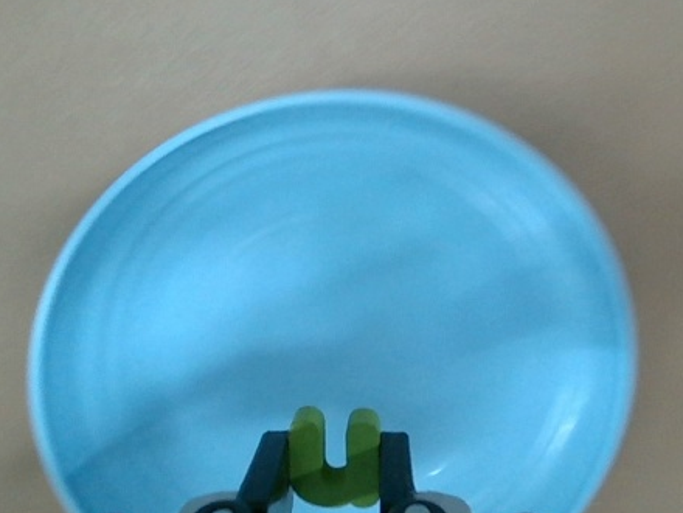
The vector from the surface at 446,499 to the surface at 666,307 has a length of 0.142 meters.
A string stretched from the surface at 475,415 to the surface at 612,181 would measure 0.099 meters.
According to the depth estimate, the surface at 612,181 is 0.210 meters from the camera.
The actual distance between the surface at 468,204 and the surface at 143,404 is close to 0.131 meters.
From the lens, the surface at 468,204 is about 0.202 meters away.
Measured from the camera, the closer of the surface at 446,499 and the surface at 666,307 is the surface at 446,499.
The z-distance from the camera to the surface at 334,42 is 0.193 meters.
